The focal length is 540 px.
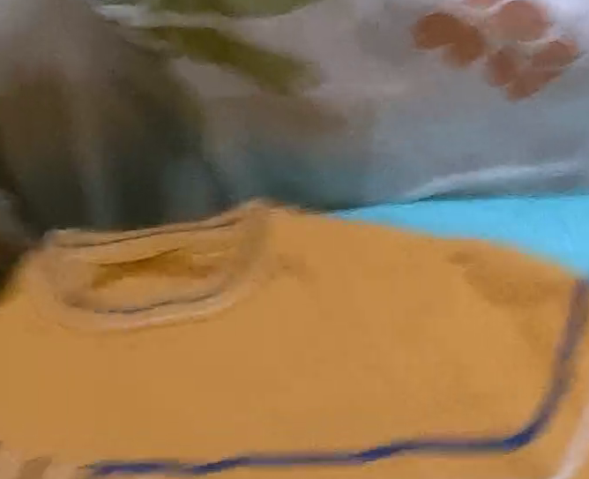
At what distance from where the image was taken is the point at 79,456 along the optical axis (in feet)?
0.73

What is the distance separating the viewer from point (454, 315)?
8.75 inches

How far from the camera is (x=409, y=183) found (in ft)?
1.17

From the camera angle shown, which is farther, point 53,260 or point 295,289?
point 53,260

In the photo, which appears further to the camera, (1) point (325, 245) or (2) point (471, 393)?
(1) point (325, 245)

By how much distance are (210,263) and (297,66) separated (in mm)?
117

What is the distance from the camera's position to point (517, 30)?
270mm

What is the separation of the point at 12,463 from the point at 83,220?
221 millimetres

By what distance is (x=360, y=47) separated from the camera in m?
0.28

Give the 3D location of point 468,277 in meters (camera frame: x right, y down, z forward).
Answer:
(0.079, 0.015, 0.241)

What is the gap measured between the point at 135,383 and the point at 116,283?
83 millimetres

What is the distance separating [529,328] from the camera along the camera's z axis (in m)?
0.21

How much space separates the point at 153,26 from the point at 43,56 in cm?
8.3

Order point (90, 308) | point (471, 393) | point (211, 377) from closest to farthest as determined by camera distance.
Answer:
1. point (471, 393)
2. point (211, 377)
3. point (90, 308)

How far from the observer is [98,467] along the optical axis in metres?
0.21

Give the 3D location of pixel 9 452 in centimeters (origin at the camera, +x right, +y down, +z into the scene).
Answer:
(-14.9, 9.7, 23.5)

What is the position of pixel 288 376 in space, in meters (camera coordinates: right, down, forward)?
(-0.003, 0.057, 0.224)

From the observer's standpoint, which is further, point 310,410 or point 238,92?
point 238,92

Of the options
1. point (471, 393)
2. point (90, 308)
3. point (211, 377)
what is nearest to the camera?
point (471, 393)

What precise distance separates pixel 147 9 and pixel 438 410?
0.24 meters

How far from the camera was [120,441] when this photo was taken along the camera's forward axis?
223 mm

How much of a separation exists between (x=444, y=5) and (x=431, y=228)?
0.439 ft

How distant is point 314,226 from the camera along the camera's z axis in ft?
0.93
